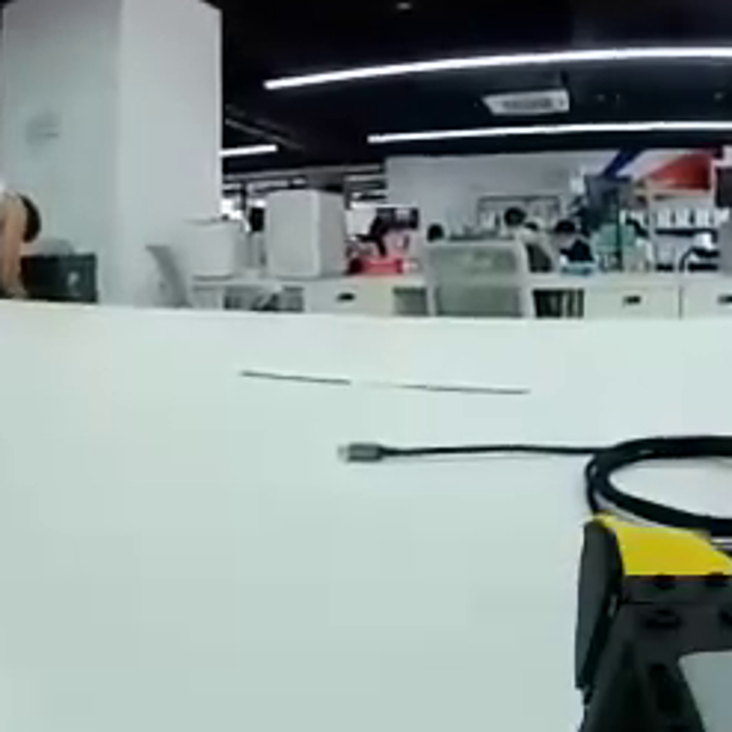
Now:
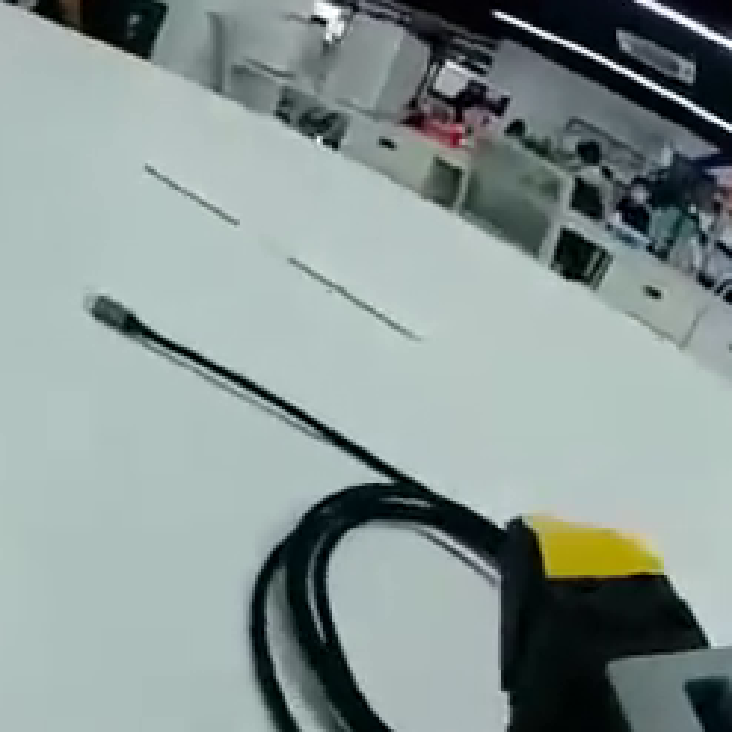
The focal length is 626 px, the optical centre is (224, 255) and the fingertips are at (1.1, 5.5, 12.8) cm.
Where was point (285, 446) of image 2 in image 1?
[540, 467]
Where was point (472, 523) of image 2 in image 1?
[713, 444]
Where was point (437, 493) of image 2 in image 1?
[673, 438]
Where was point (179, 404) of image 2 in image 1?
[456, 485]
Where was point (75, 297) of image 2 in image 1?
[328, 456]
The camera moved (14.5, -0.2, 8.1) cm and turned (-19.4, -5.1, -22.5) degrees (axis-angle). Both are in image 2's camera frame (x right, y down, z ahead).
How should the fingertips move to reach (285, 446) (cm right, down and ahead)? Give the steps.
In image 1: (540, 467)
Lens distortion: too large to triangulate
Depth by eye ≈ 26.3 cm
Right of the camera ≈ 2.7 cm
Down from the camera ≈ 8.3 cm
From the fingertips = (right, down, depth) - fingertips = (2.7, 8.3, 26.3) - (1.1, 5.5, 12.8) = (1.6, 2.8, 13.5) cm
Between the fingers? no
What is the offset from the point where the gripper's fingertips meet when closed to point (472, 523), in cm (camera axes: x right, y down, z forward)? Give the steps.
In image 1: (713, 444)
Lens distortion: too large to triangulate
Depth by eye ≈ 23.4 cm
Right of the camera ≈ 10.6 cm
Down from the camera ≈ 11.4 cm
From the fingertips = (right, down, depth) - fingertips = (10.6, 11.4, 23.4) - (1.1, 5.5, 12.8) = (9.5, 5.9, 10.6) cm
Between the fingers? no
